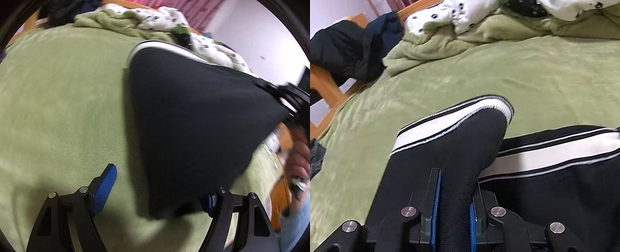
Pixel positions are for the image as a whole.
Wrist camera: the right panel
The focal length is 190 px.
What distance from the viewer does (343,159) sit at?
0.503 metres

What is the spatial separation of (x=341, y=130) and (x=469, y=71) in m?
0.565

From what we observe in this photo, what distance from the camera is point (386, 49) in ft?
3.130

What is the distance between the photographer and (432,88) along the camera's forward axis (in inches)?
22.85

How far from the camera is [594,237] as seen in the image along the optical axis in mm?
146

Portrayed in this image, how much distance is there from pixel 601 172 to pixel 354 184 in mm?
482

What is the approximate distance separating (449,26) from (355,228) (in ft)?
2.485

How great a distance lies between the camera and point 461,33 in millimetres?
678

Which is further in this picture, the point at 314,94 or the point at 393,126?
the point at 314,94

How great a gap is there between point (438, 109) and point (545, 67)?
284mm

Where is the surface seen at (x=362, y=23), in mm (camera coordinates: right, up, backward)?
(-632, 650, -963)

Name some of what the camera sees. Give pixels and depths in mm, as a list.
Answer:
- dark jacket (346, 50): 786 mm
- green bed cover (558, 75): 388 mm

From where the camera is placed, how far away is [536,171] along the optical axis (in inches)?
9.04

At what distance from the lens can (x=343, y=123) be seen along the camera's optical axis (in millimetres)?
719

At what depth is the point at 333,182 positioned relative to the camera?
0.437m

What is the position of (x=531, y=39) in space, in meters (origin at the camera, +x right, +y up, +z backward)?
(0.222, 0.283, -0.567)

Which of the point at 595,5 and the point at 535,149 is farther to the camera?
the point at 595,5

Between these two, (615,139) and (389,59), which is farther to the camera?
(389,59)
